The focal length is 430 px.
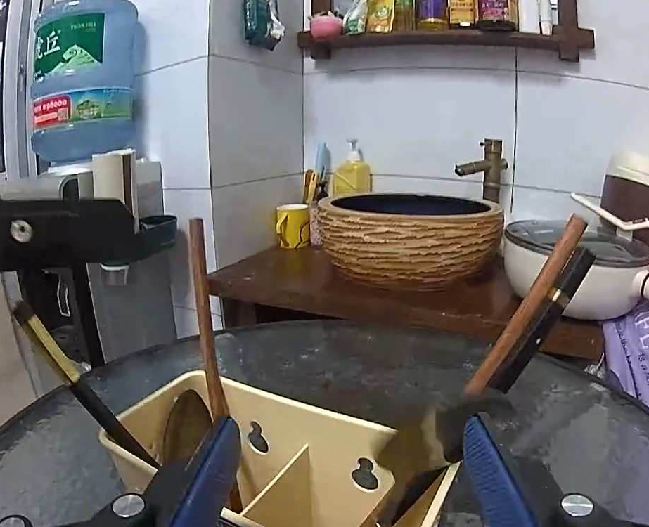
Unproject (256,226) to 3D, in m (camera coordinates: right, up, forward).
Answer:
(-0.172, 0.095, 1.086)

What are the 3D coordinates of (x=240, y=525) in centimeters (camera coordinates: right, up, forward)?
(-2.9, -8.5, 12.2)

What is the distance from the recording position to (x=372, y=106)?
1123mm

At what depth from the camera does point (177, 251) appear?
1.013m

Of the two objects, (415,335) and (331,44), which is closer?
(415,335)

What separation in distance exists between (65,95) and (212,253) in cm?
50.4

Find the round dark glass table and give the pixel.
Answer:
[619,473]

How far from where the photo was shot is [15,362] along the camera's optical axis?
3.070 feet

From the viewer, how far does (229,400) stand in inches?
8.22

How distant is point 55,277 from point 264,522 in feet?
3.056

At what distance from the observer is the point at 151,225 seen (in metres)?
0.863

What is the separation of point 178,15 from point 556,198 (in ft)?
3.313

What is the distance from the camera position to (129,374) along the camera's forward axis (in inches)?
20.12

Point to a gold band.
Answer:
[67,367]

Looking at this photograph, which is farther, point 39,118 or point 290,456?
point 39,118

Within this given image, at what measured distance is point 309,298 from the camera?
78.7cm

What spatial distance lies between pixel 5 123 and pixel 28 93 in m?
0.106

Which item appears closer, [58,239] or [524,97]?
[58,239]

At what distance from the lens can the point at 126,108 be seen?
886 mm
